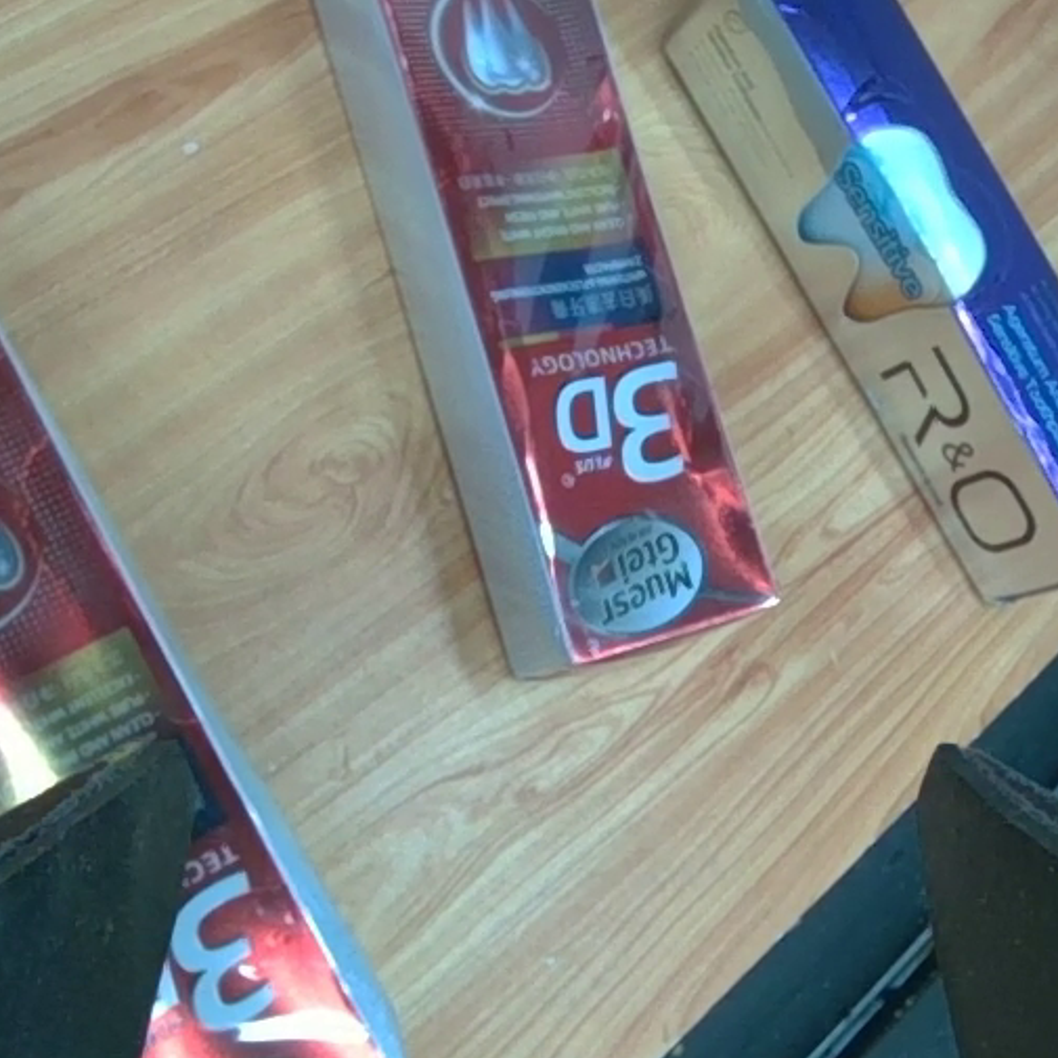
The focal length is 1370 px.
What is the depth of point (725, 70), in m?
0.367
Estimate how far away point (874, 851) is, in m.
0.384
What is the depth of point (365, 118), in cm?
33.4
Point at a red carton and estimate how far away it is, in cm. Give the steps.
Location: (610, 518)
Edges: (400, 282), (649, 208)
Size in the image = √((649 − 400)² + (282 − 208)²) = 260 px
True size ≈ 6.3 cm
Distance = focal length × true size ÷ size in the image = 1370 × 6.3 ÷ 260 = 33.2 cm
